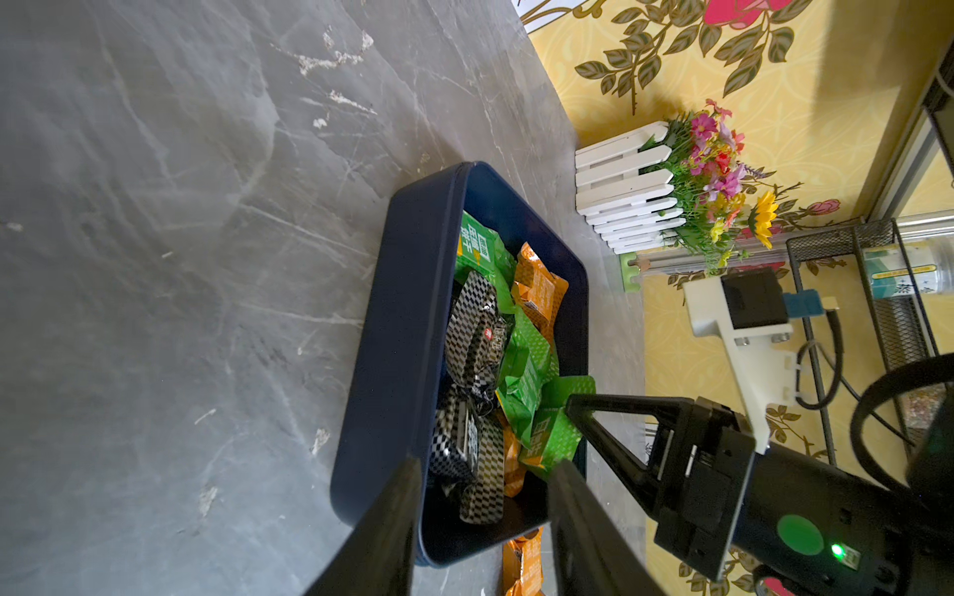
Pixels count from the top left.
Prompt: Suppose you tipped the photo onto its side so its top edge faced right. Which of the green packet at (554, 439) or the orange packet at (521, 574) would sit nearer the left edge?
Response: The orange packet.

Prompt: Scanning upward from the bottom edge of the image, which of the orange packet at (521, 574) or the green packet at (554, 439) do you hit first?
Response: The orange packet.

